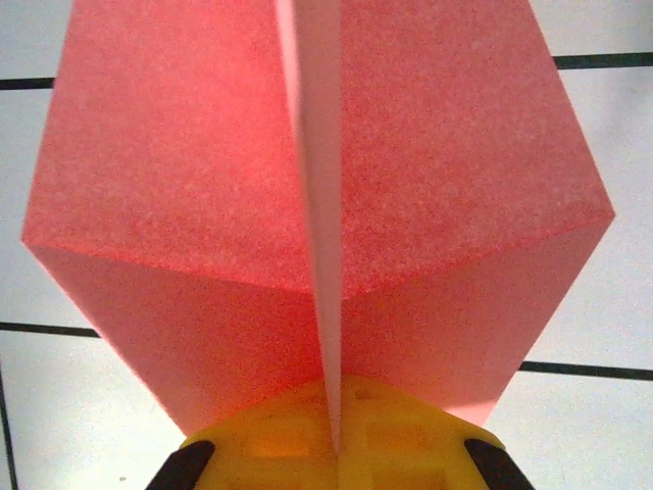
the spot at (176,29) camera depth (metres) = 0.064
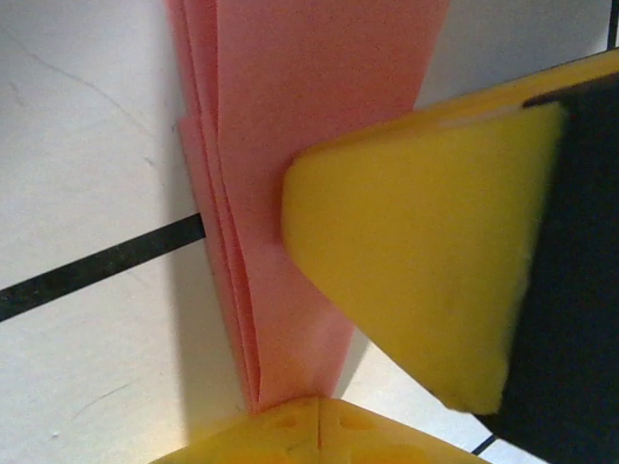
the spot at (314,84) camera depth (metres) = 0.071
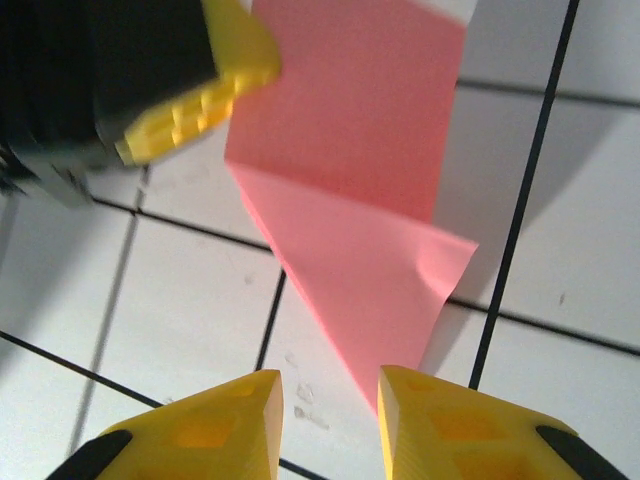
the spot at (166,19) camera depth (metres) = 0.110
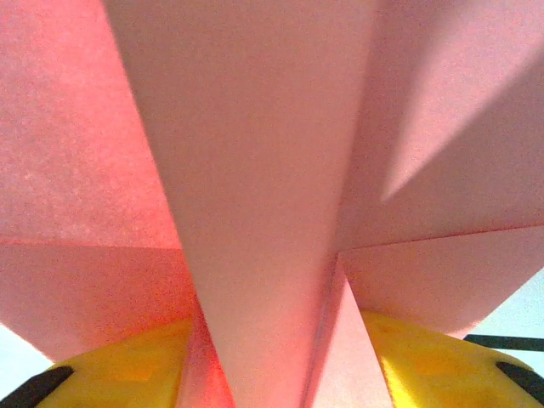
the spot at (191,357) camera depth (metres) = 0.074
